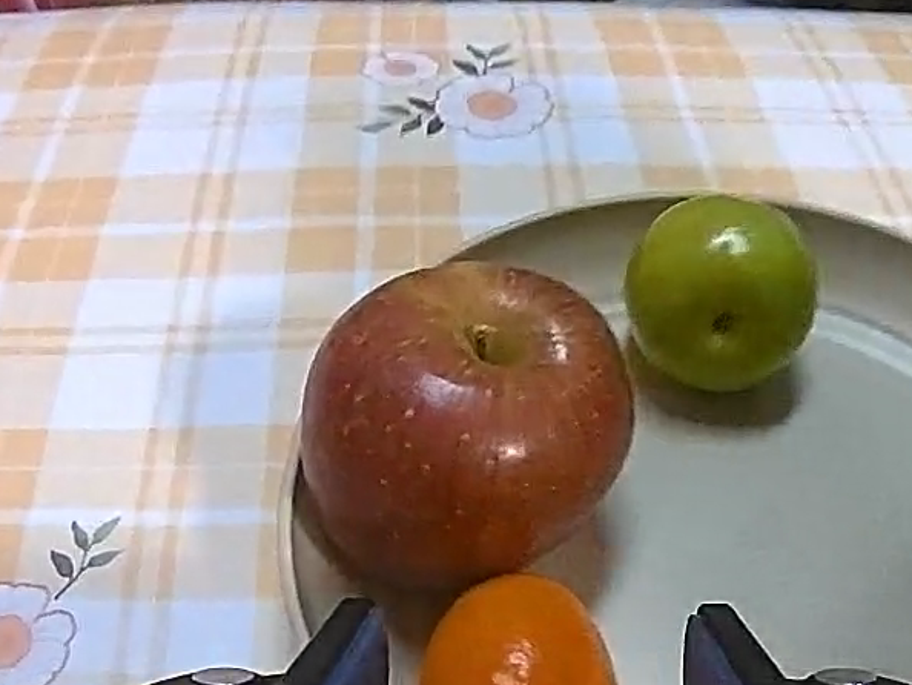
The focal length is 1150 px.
> If the photo were rotated 180 degrees, which side of the green apple @ (x=719, y=283) would the red apple @ (x=472, y=407) be on, left or right?
(A) right
(B) left
A
> If the picture were gradually cropped from its right side, which of the green apple @ (x=719, y=283) or the red apple @ (x=472, y=407) would survive longer?
(A) the green apple
(B) the red apple
B
